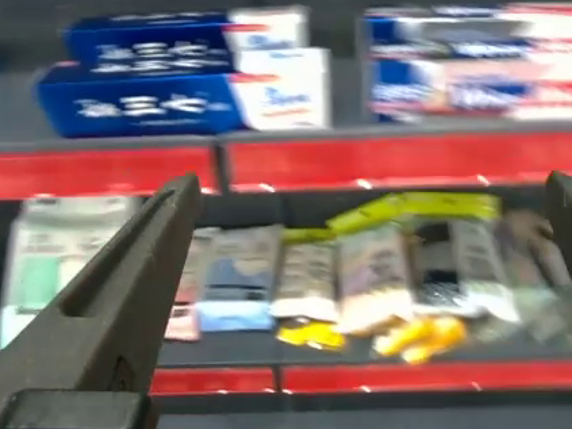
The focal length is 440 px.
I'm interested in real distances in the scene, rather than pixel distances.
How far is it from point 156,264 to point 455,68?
296 millimetres

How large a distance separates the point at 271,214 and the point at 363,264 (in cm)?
20.0

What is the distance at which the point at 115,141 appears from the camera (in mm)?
379

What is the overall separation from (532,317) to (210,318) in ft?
1.548

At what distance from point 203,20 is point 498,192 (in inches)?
22.10

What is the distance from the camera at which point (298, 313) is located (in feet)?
2.234

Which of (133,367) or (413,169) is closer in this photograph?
(133,367)

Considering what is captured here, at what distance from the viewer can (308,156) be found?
359 millimetres

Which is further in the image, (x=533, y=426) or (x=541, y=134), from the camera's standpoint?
(x=533, y=426)

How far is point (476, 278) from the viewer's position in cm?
60.4

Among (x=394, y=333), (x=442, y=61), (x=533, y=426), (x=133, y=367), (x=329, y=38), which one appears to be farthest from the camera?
(x=533, y=426)

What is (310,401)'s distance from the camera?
38.28 inches

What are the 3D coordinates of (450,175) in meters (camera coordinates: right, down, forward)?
(0.133, -0.031, 0.351)

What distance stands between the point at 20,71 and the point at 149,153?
0.260 m

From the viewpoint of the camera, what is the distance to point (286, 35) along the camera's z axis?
41.2cm

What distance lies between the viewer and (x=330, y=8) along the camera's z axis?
55.8 cm

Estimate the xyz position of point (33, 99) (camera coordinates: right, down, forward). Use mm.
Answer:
(-248, -114, 474)

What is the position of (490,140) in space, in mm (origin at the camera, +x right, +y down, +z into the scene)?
(160, -58, 336)

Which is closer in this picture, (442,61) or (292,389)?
(442,61)

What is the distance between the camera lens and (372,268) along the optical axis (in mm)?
674

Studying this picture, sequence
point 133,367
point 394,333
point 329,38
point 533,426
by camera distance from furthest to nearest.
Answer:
point 533,426
point 394,333
point 329,38
point 133,367

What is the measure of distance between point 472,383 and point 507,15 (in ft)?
1.579

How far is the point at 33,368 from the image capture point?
0.075 m
